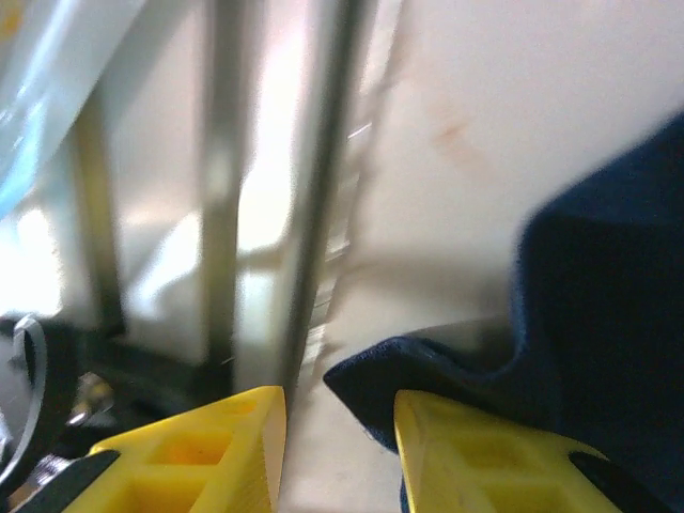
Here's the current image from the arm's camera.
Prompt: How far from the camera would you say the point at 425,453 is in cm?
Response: Roughly 7.2 cm.

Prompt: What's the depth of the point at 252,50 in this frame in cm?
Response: Roughly 6.4 cm.

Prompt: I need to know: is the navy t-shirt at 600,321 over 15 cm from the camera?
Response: No.

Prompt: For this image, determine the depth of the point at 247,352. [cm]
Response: Roughly 9.8 cm.

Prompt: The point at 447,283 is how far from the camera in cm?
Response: Roughly 7.5 cm.

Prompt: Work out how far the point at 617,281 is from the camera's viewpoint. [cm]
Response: Roughly 6.4 cm.

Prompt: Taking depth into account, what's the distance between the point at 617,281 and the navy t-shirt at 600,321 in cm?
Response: Roughly 0.7 cm.

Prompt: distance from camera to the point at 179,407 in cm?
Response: Roughly 10.7 cm.

